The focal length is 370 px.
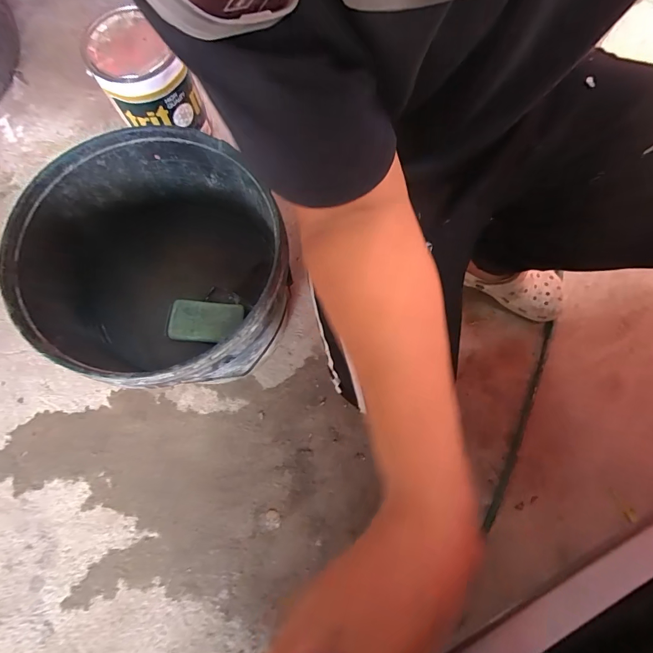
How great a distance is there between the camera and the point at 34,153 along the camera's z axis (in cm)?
78.6

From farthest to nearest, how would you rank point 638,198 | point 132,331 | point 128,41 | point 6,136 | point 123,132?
1. point 6,136
2. point 128,41
3. point 132,331
4. point 123,132
5. point 638,198

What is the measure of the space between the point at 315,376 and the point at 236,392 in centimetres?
15.1

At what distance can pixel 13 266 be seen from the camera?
40.1 cm

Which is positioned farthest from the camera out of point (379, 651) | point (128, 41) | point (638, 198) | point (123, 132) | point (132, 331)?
point (128, 41)

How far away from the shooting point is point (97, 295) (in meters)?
0.48

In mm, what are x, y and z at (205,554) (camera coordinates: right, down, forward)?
(-205, 387, 620)

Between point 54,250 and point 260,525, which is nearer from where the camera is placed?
point 54,250

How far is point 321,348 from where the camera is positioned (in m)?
0.71

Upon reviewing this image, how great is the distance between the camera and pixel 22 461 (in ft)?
2.12

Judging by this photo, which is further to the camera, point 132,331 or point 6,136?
point 6,136

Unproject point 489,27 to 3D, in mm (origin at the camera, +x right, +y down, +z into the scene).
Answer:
(90, -165, 202)

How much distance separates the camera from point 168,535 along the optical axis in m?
0.62

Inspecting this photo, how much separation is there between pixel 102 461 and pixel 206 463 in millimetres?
185

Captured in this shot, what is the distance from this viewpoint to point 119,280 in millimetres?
506

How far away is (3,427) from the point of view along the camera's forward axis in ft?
2.19

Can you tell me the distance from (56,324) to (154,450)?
326 mm

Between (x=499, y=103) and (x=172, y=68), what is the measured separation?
0.58 m

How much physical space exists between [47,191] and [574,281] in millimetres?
873

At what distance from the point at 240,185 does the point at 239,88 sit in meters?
0.30

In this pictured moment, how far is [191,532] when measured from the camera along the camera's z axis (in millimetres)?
627

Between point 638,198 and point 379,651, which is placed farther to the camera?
point 638,198

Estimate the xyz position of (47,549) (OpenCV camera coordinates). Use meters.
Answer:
(-0.470, 0.377, 0.617)
